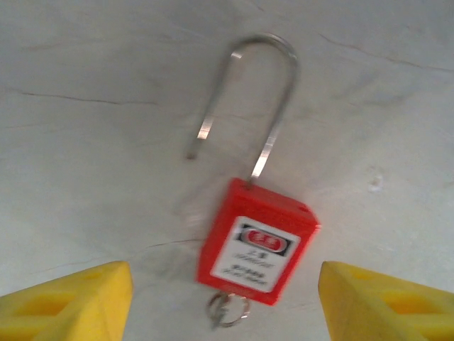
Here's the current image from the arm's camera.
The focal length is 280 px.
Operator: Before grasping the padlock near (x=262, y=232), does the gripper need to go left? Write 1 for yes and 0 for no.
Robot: 0
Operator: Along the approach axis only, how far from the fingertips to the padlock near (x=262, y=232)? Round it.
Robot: 0.02 m more.
